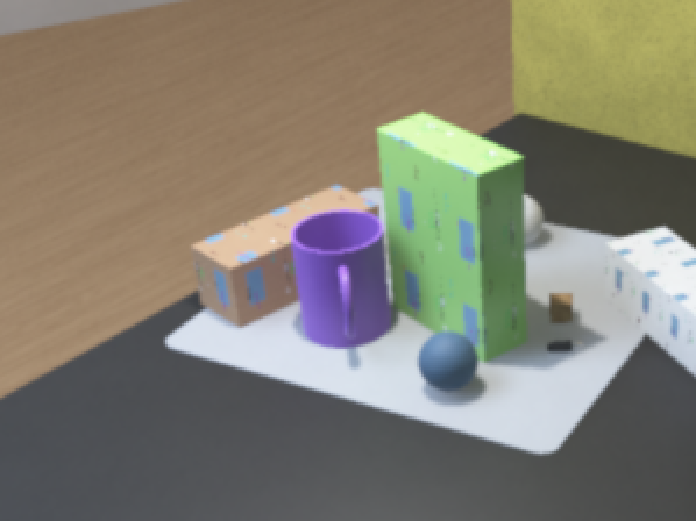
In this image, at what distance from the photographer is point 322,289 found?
1235 mm

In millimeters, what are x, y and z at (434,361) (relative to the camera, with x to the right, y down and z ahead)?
(79, 93, 1150)

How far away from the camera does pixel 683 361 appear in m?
1.178

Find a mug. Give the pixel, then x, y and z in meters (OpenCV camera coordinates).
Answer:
[343, 280], at (-0.004, 0.019, 1.200)

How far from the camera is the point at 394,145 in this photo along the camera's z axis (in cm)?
121.4

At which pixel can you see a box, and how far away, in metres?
[694,310], 1.142 metres

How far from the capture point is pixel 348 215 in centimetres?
128.9

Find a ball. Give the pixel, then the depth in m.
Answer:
(448,361), 1.145 m

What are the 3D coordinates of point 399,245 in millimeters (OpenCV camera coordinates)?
(52, -15, 1271)

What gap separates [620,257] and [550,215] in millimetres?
241

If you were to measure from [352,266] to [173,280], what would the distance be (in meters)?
1.726

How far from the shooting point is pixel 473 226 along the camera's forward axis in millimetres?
1150

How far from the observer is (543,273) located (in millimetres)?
1360

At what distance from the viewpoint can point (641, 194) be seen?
1512 millimetres

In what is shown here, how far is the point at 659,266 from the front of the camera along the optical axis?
1220 millimetres

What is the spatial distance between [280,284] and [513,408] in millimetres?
309
